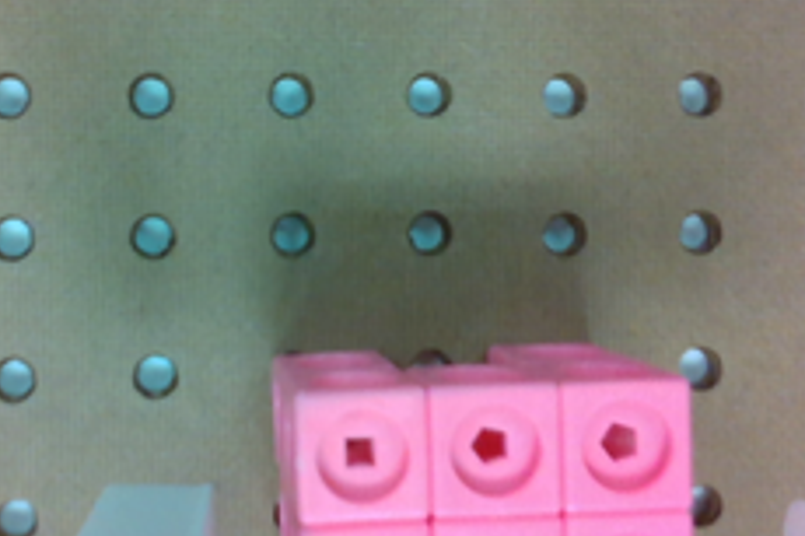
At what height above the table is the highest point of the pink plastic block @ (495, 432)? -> 40 mm
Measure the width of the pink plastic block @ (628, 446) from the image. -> 18 mm
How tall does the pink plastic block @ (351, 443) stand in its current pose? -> 40 mm
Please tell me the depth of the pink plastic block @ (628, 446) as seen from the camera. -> 164 mm
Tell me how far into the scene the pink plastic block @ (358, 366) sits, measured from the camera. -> 182 mm
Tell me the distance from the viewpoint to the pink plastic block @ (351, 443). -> 162 mm
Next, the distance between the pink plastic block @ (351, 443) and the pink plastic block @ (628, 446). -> 42 mm
